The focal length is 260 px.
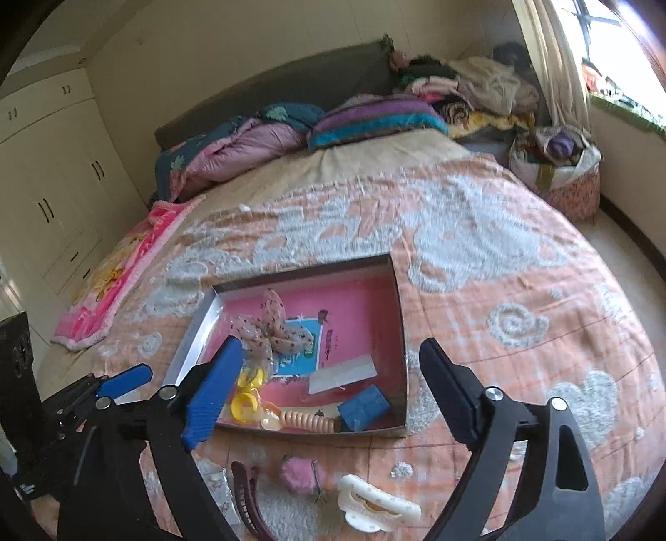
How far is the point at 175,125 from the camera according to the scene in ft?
5.538

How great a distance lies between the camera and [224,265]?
0.519 meters

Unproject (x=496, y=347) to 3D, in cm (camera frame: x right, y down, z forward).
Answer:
(17.4, 7.8, 22.1)

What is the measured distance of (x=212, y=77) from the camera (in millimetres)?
1548

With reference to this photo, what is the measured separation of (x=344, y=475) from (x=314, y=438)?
4.7cm

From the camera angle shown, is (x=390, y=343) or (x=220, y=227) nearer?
(x=390, y=343)

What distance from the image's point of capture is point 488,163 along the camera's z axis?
1.674 feet

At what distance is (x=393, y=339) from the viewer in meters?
0.272

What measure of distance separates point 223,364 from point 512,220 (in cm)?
46.3

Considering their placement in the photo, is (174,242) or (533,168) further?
(533,168)

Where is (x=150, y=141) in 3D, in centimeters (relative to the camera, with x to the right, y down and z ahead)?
(-181.9, -133.3, 184.0)

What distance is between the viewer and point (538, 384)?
17.3 cm

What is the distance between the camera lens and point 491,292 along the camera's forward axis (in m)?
0.274

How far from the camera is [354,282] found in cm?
36.0

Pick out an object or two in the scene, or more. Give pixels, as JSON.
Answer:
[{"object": "clear packet", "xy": [344, 373]}, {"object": "box", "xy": [400, 300]}]

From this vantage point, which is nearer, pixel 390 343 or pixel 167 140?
pixel 390 343

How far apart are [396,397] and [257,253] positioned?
401mm

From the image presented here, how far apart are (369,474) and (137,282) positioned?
80.8 cm
